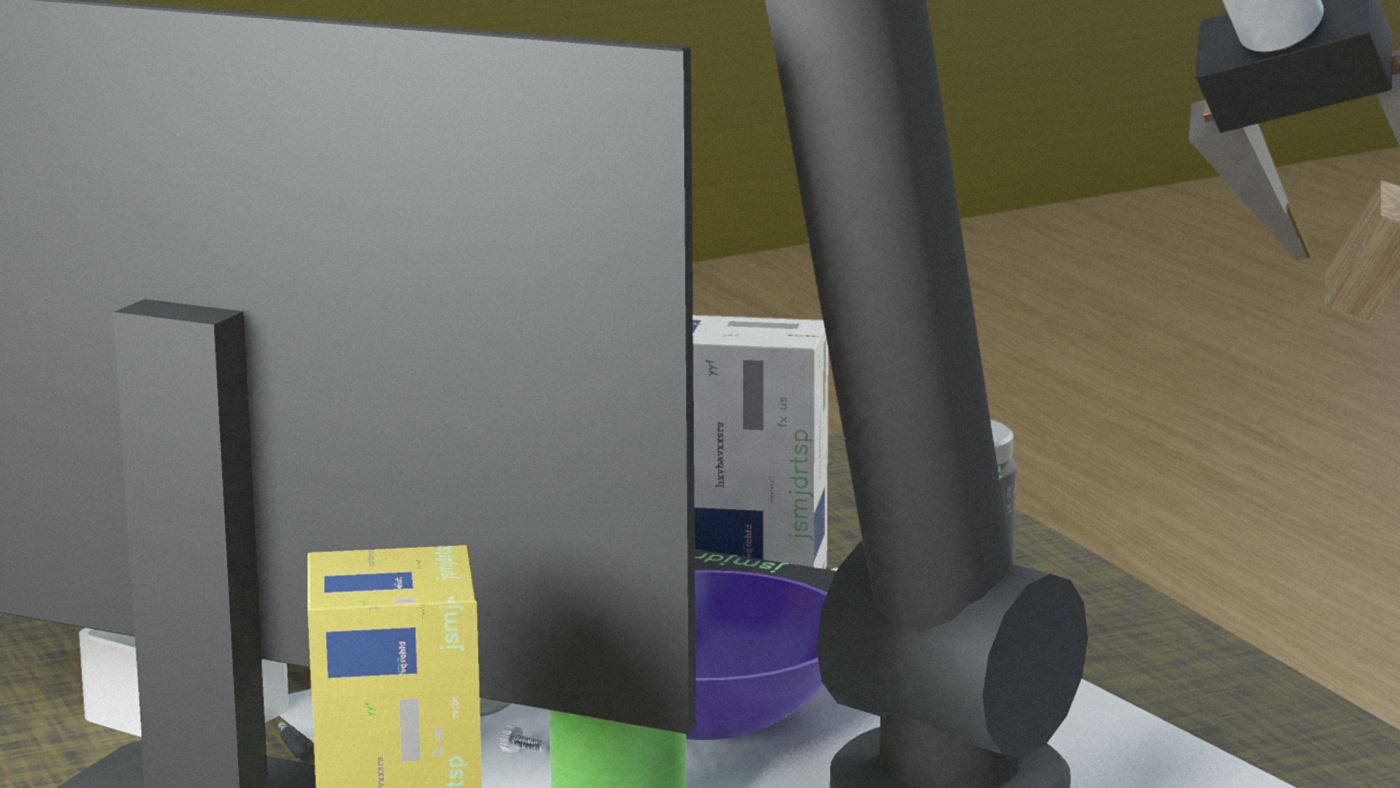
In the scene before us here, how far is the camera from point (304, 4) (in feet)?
17.364

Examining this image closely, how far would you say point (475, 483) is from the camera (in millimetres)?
1395

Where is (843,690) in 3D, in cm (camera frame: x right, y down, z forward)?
(7.1, 14.6, 150.7)

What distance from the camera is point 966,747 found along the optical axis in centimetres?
148.6

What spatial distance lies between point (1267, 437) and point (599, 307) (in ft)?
11.747

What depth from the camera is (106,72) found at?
1.419 m

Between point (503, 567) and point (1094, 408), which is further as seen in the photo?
point (1094, 408)

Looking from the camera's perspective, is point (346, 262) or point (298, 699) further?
point (298, 699)

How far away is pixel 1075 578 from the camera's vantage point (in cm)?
187.3

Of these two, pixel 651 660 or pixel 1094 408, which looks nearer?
pixel 651 660

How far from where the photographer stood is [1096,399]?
16.392ft

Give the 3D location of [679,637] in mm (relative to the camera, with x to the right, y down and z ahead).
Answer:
(-9, 109, 1372)

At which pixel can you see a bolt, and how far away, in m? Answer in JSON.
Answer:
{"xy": [517, 740], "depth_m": 1.621}

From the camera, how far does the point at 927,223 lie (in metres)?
1.364

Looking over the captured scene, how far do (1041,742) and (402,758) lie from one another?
13.91 inches

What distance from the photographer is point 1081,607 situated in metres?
1.500

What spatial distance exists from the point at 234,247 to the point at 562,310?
17.0cm

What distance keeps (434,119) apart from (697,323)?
51.3 centimetres
